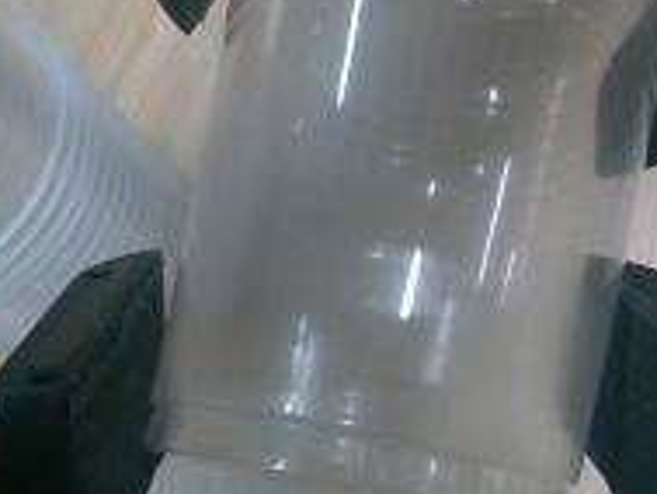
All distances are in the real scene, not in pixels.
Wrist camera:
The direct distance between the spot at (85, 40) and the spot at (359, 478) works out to 25.1 cm.
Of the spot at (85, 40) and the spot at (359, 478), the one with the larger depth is the spot at (85, 40).
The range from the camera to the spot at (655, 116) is 11.3 cm.
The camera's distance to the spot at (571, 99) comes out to 8.5 cm.
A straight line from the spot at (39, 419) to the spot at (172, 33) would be 23.4 cm long.
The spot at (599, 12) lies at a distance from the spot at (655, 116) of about 3.3 cm.
